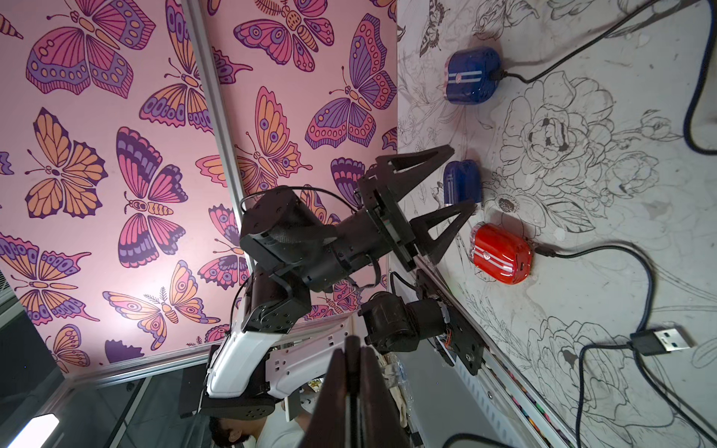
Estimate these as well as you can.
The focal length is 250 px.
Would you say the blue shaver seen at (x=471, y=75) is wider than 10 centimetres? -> no
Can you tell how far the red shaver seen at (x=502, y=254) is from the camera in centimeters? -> 27.5 centimetres
